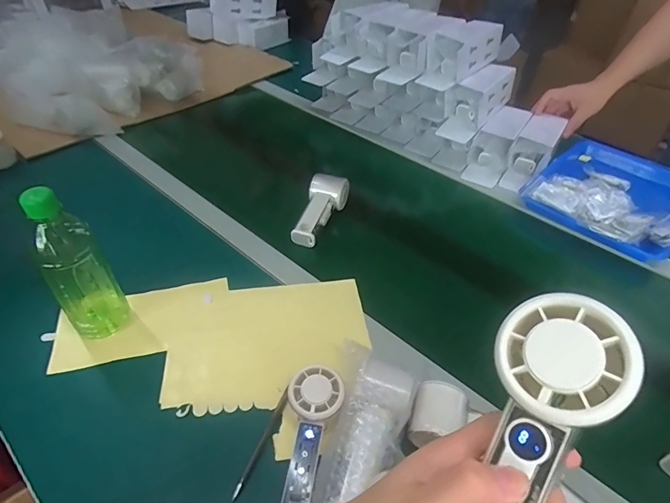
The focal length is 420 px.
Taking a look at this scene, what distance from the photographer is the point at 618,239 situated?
0.684 m

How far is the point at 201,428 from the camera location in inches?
18.26

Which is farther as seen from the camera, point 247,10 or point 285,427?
point 247,10

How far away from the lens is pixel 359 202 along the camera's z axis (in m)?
1.060

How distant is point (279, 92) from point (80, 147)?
0.467 m

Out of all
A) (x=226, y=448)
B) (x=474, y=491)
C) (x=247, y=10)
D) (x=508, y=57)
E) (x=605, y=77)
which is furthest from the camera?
(x=508, y=57)

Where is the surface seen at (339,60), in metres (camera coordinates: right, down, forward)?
(0.010, -0.441, 0.970)

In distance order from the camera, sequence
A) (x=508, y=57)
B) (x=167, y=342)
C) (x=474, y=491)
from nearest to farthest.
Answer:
(x=474, y=491) → (x=167, y=342) → (x=508, y=57)

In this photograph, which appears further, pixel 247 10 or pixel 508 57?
pixel 508 57

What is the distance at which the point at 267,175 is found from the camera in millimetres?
1481

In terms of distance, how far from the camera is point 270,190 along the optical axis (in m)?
1.544

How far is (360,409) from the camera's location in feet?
1.362

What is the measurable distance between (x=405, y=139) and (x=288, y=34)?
0.710 m

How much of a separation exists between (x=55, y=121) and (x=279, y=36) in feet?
2.534

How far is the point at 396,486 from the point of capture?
207 millimetres

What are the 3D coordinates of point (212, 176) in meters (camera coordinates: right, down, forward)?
(-0.388, -0.236, 1.330)

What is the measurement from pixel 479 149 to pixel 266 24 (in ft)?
2.743

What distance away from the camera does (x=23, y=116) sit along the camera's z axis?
33.11 inches

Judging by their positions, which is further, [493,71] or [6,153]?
[493,71]

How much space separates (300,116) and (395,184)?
503mm

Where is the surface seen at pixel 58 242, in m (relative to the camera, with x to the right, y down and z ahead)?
(-0.310, -0.010, 0.472)

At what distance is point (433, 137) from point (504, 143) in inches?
5.97

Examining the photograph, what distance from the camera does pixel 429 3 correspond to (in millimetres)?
1210
